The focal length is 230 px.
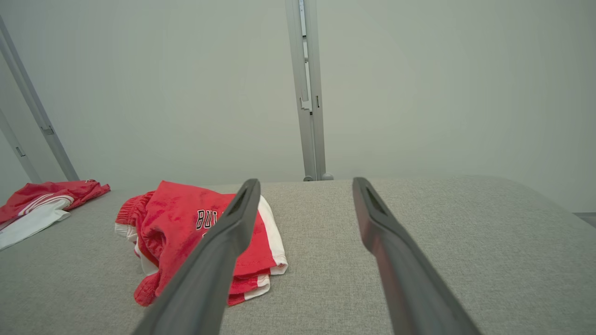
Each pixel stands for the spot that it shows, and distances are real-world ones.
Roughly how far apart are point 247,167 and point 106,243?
0.492m

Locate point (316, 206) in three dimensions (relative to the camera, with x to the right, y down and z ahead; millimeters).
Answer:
(31, 67, 383)

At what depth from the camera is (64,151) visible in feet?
2.926

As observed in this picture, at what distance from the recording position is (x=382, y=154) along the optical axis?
28.89 inches

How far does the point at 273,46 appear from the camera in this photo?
2.115 feet

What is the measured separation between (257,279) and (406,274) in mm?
225

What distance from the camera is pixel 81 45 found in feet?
2.317

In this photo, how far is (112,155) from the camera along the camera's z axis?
0.867 metres

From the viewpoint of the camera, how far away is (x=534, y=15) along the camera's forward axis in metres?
0.531

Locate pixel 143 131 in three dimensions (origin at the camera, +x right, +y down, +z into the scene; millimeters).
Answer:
(-554, -125, 808)

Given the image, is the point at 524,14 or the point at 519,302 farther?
the point at 524,14

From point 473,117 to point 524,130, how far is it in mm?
151

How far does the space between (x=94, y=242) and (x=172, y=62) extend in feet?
1.847

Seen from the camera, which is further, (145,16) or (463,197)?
(145,16)

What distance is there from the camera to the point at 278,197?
0.430 meters

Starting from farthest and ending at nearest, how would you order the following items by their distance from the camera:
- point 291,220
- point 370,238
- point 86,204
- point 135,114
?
1. point 135,114
2. point 86,204
3. point 291,220
4. point 370,238

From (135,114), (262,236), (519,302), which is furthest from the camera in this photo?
(135,114)

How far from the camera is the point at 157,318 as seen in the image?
0.171ft

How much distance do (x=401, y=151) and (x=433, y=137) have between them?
0.318 ft

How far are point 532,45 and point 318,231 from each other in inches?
29.09

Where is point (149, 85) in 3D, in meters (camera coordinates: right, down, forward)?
(-0.486, -0.264, 0.736)

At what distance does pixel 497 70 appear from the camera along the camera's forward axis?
0.592m

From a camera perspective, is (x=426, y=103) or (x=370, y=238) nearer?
(x=370, y=238)
